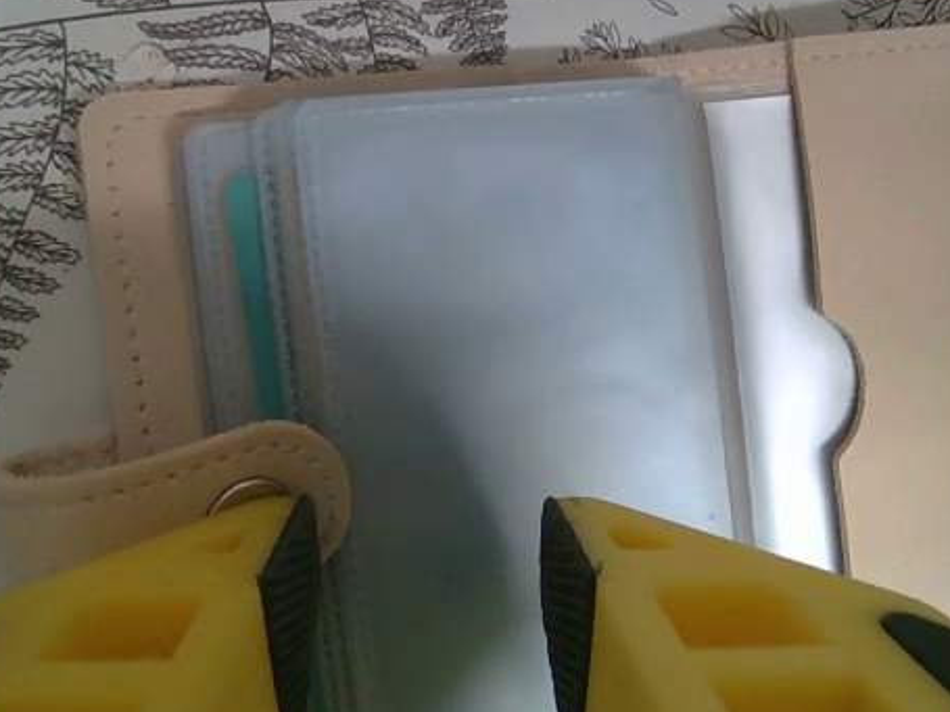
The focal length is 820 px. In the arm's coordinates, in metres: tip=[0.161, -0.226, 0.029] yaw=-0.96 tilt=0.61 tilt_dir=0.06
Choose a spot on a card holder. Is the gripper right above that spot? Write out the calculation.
Card holder: pixel (942, 280)
Going straight down, the gripper lands at: (408, 517)
Gap right in the image ≈ 0.089 m
Gap up in the image ≈ 0.028 m
Image right, in the arm's axes = (cos(yaw), sin(yaw)) = (cos(-0.96), sin(-0.96)) = (0.574, -0.819)
Image up, in the arm's axes = (-sin(yaw), cos(yaw)) = (0.819, 0.574)
Move = gap right * image right + gap up * image up = 0.089 * (0.574, -0.819) + 0.028 * (0.819, 0.574) = (0.074, -0.057) m
New position = tip + move = (0.161, -0.226) + (0.074, -0.057) = (0.235, -0.283) m
Length of the move = sqrt(0.074^2 + (-0.057)^2) = 0.093 m
Lined up (within 0.02 m)? 0.093 >= 0.02, so no
